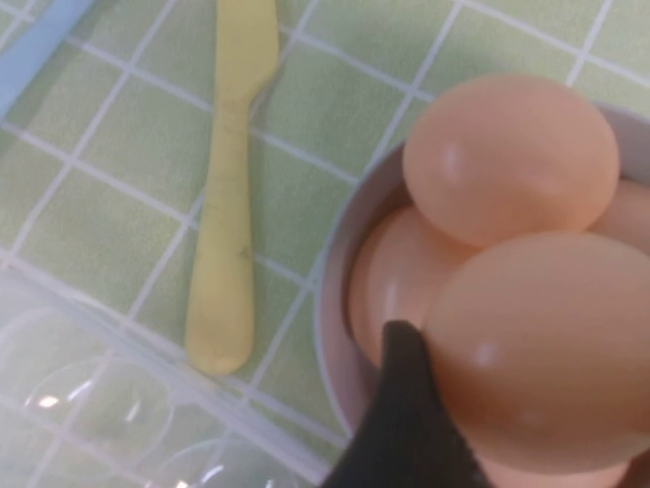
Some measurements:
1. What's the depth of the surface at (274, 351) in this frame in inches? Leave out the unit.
8.0
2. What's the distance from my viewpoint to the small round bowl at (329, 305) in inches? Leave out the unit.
6.8
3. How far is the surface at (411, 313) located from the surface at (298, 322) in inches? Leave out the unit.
2.2
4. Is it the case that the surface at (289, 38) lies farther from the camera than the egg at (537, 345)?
Yes.
